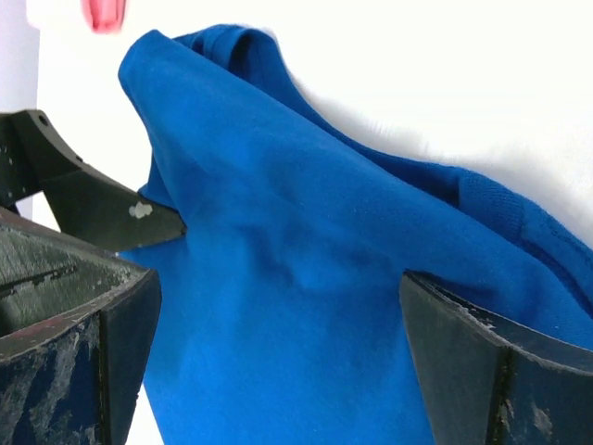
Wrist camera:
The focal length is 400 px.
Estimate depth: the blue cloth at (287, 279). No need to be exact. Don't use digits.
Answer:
seven inches
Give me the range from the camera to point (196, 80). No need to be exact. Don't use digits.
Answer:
seven inches
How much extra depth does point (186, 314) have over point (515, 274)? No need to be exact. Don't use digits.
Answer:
five inches
